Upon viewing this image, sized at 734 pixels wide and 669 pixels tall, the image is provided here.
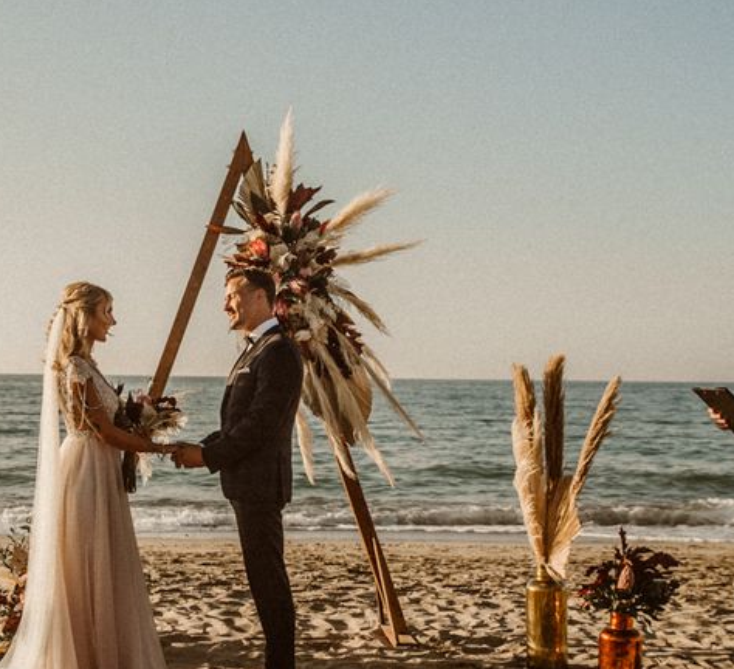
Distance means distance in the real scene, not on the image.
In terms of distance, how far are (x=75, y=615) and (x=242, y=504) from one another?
1001 millimetres

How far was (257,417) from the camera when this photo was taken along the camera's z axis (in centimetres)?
498

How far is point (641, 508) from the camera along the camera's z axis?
17.2 meters

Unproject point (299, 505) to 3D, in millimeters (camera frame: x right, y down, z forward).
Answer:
(-1156, 2964, 17080)

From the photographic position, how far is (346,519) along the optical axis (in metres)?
15.7

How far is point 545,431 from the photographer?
591 centimetres

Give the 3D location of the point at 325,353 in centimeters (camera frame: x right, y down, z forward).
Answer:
(-25, 12, 602)

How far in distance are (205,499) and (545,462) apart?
13.3 m

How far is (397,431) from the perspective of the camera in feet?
99.0

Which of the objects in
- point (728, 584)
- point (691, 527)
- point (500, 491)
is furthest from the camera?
point (500, 491)

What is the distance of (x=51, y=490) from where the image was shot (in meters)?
5.15

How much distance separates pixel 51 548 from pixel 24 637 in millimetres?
490

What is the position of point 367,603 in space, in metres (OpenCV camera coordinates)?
(0.01, 2.17, 7.93)

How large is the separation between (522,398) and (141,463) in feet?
7.39

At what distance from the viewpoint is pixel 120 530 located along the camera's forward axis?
16.9 feet

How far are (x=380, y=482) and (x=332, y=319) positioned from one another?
54.7 feet

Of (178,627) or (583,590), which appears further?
(178,627)

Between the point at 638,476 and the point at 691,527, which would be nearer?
the point at 691,527

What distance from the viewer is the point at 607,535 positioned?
585 inches

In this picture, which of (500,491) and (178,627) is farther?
(500,491)

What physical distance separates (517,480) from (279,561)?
1.62 metres

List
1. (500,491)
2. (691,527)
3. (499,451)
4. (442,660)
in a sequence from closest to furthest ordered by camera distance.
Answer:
(442,660)
(691,527)
(500,491)
(499,451)

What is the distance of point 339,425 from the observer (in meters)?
6.14
